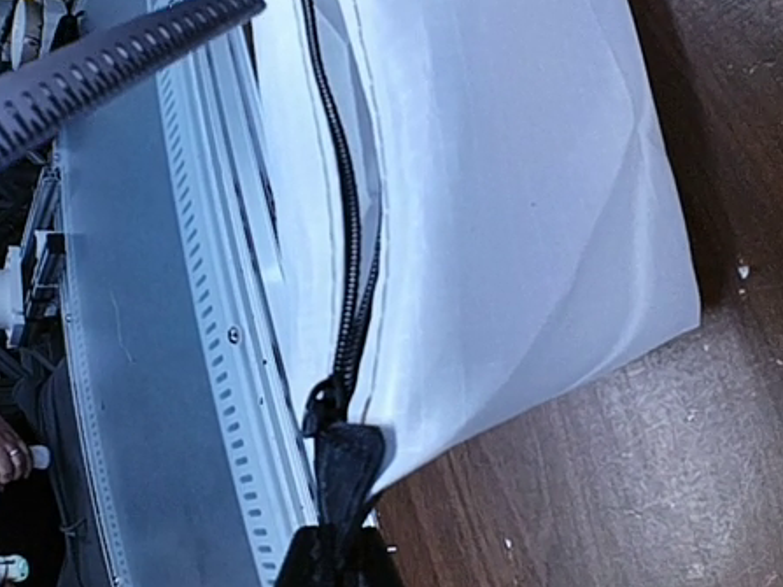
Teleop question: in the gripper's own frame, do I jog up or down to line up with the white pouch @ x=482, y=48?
Up.
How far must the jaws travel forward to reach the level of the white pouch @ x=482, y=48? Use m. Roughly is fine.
About 0.04 metres.
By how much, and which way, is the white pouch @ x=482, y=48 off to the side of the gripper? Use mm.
25 millimetres to the right.
